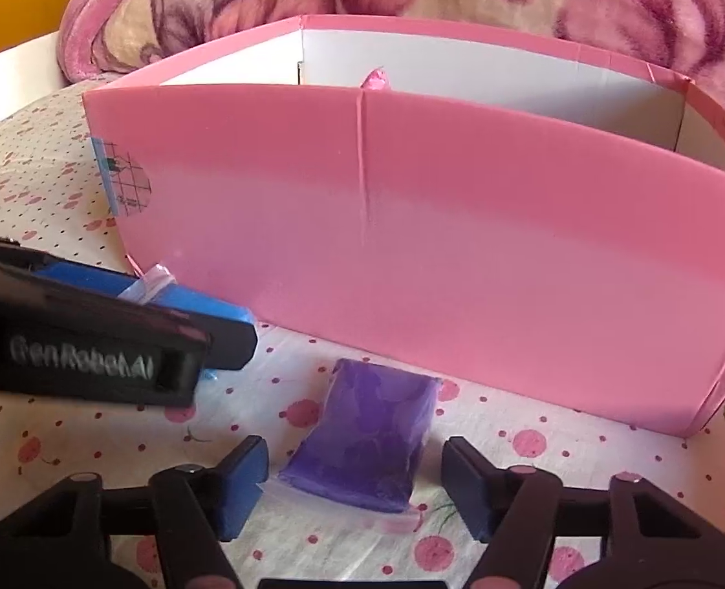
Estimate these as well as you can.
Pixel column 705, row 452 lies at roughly 145 mm from the camera.
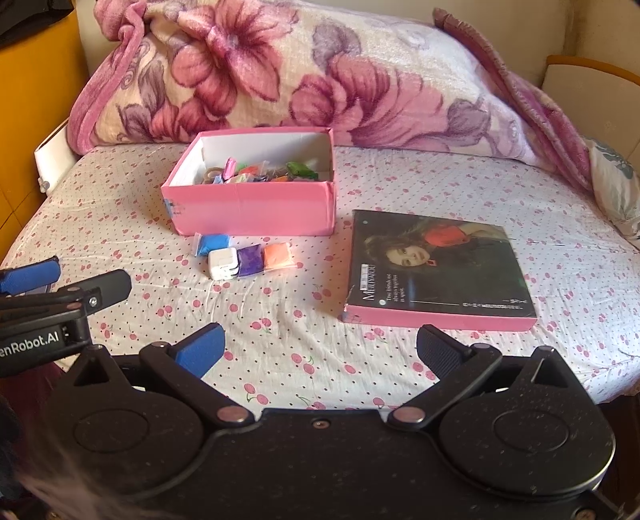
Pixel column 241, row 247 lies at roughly 448 mm from the camera.
